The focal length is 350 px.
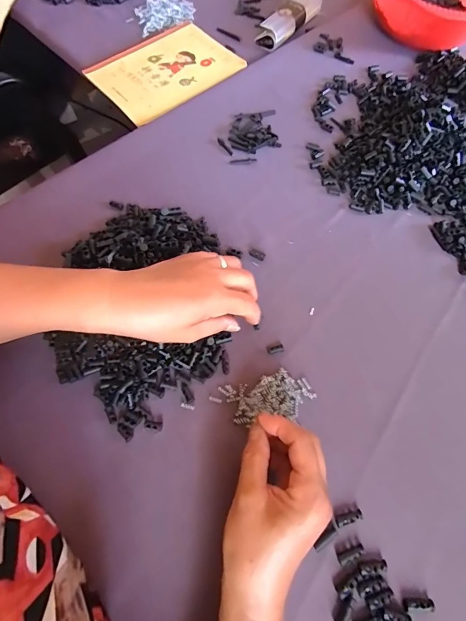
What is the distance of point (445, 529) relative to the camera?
336mm

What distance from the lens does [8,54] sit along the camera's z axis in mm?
578

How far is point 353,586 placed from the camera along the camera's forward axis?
31.1 cm

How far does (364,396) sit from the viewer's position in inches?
14.21

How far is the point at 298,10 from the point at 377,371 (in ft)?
2.078

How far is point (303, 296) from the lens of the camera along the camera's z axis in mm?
402

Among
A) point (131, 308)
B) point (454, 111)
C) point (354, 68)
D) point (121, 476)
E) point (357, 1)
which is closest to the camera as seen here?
point (131, 308)

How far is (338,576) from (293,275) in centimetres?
28.9

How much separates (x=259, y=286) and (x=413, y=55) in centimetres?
53.7

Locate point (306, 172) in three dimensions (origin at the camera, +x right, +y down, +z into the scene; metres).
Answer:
(0.103, -0.193, 0.465)

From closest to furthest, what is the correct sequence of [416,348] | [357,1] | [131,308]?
[131,308] < [416,348] < [357,1]

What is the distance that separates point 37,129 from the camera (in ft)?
2.297

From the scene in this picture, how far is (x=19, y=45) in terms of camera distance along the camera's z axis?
1.916 feet

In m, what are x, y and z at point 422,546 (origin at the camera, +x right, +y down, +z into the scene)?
(0.176, 0.216, 0.330)

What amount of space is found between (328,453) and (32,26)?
0.786 metres

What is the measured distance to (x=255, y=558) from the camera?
9.81 inches

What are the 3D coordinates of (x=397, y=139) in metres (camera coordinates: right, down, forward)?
(0.226, -0.235, 0.450)

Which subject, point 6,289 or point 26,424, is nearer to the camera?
point 6,289

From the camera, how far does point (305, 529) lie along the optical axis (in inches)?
9.88

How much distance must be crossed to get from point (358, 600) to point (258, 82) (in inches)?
25.07

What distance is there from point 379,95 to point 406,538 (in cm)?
58.1

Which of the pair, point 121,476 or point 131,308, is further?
point 121,476

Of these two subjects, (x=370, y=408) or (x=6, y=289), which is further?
(x=370, y=408)
